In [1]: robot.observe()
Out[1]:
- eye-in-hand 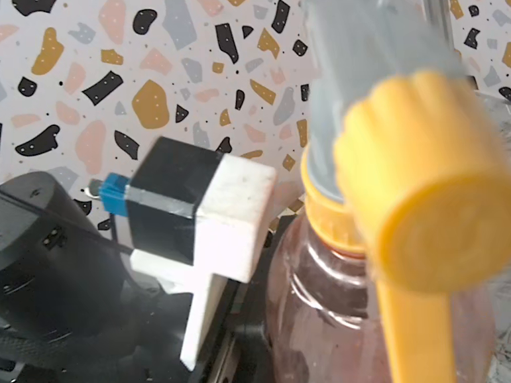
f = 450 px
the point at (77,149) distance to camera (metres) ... 0.651
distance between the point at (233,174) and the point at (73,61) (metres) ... 0.541
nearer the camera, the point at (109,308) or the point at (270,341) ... point at (270,341)
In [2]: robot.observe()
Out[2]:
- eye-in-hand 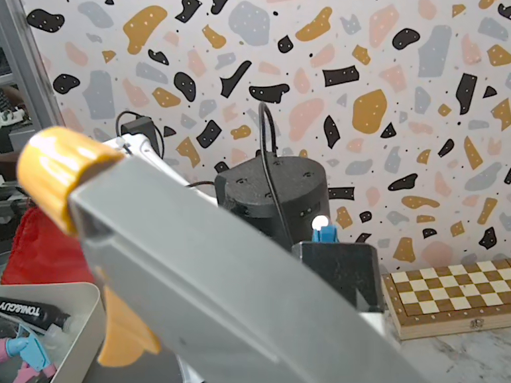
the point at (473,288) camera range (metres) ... 0.712
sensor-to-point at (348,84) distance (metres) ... 0.676
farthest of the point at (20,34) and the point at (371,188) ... point at (371,188)
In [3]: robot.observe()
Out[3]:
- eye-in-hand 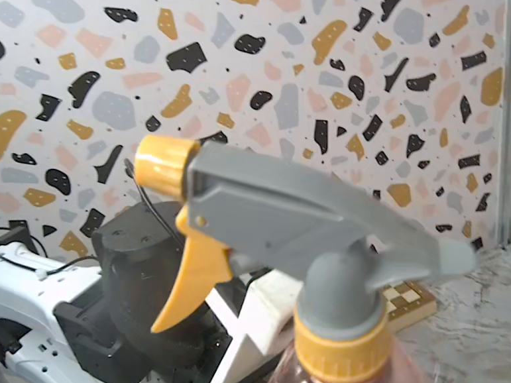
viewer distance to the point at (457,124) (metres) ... 0.844
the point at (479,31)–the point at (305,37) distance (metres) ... 0.330
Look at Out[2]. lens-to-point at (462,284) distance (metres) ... 0.727
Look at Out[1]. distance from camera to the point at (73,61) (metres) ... 0.616
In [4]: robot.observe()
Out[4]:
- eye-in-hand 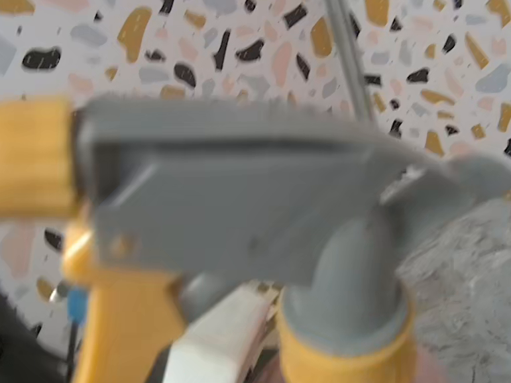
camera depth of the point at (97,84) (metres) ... 0.647
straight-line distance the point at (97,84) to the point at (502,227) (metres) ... 0.652
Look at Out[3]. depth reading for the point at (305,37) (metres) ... 0.722
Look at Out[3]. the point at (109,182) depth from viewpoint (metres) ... 0.700
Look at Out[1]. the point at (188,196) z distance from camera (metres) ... 0.145
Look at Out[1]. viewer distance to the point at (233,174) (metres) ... 0.152
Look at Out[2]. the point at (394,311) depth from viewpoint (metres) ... 0.699
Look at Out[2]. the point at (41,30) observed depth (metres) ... 0.648
